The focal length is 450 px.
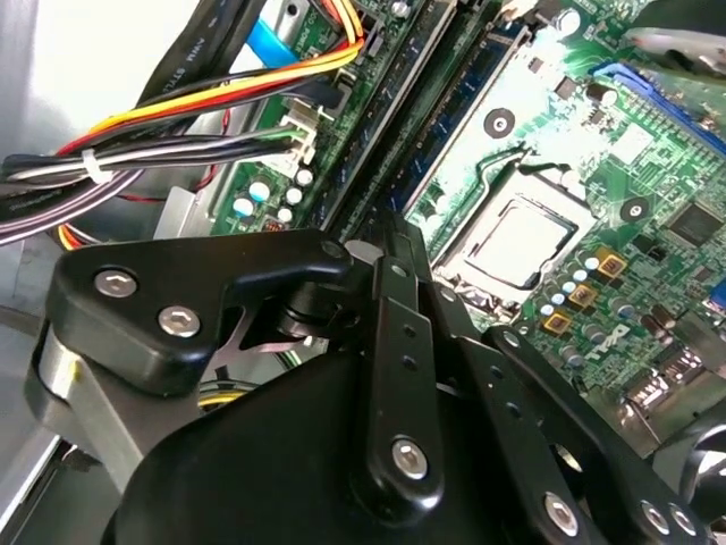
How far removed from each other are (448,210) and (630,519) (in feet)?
0.423

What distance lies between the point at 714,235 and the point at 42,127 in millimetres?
294

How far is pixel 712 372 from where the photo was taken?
22.3 centimetres

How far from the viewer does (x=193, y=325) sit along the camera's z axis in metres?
0.075

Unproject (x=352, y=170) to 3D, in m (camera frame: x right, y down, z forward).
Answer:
(-0.003, -0.034, 0.157)

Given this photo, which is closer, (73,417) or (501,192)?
(73,417)

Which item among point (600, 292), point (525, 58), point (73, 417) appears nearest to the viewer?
point (73, 417)

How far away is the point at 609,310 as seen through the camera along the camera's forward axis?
22.1 cm

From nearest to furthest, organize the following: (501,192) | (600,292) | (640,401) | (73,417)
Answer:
1. (73,417)
2. (501,192)
3. (600,292)
4. (640,401)

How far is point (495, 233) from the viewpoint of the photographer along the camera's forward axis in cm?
19.0

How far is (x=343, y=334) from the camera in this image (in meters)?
0.113

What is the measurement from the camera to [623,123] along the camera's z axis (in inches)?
6.74

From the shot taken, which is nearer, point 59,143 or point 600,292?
point 59,143

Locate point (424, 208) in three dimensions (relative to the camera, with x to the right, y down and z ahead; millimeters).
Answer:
(26, -25, 187)

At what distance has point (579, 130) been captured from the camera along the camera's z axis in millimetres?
172

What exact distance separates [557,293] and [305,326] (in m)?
0.140

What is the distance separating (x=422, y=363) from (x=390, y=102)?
8.5 cm

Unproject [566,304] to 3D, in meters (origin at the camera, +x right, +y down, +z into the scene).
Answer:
(0.099, 0.017, 0.216)

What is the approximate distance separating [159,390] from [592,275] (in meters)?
0.195

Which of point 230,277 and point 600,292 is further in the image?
point 600,292

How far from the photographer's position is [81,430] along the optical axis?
0.078 metres

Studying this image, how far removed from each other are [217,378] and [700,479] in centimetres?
23.1

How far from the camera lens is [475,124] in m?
0.169
